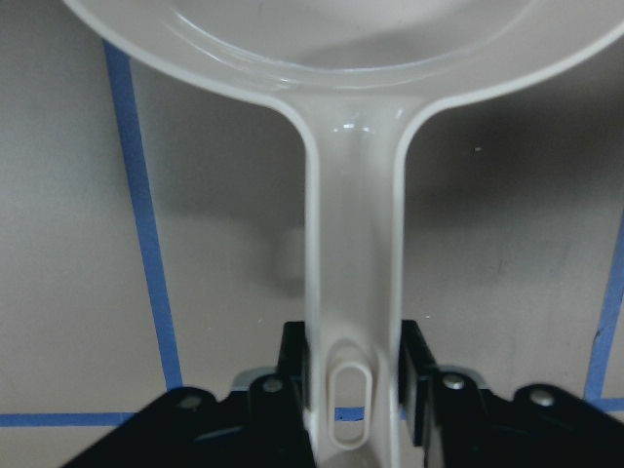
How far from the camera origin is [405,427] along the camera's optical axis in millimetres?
248

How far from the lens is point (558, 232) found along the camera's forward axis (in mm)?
225

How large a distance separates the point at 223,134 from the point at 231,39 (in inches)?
1.61

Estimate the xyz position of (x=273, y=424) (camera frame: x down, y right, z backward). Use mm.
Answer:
(36, -9, -86)

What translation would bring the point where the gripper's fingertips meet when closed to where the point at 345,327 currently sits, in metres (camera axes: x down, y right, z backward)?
(-0.005, -0.002, -0.001)

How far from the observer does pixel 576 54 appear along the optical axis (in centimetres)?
13.9

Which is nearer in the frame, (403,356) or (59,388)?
(403,356)

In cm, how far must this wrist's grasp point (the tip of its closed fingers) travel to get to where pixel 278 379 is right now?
5.2

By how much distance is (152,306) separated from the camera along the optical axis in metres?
0.24

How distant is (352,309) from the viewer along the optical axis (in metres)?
0.16

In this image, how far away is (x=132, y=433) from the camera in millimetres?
92

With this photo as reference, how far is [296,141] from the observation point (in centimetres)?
21.0

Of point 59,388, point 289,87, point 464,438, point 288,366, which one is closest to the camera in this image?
point 464,438

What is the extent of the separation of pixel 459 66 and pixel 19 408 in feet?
0.97

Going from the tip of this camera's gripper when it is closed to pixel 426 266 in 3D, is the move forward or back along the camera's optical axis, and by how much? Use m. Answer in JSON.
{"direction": "forward", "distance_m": 0.072}

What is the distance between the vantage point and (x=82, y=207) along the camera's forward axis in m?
0.22

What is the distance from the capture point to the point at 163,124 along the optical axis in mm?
206

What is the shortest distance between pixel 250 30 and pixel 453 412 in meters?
0.16

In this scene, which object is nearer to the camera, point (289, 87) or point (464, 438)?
point (464, 438)

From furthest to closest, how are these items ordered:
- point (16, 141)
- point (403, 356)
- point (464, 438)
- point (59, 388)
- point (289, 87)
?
point (59, 388) > point (16, 141) > point (289, 87) > point (403, 356) > point (464, 438)

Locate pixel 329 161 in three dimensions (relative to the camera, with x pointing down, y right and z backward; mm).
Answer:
(-24, 3, -156)

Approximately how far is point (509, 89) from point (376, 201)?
54 mm

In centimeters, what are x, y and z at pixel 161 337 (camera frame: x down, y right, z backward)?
(5.6, -8.5, -24.5)

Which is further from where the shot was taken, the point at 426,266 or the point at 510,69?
the point at 426,266

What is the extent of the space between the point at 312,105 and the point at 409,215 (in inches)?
3.52

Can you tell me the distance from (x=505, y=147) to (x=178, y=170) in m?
0.15

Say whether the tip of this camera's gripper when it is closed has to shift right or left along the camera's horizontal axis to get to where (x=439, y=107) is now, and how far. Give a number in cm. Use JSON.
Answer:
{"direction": "right", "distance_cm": 2.5}
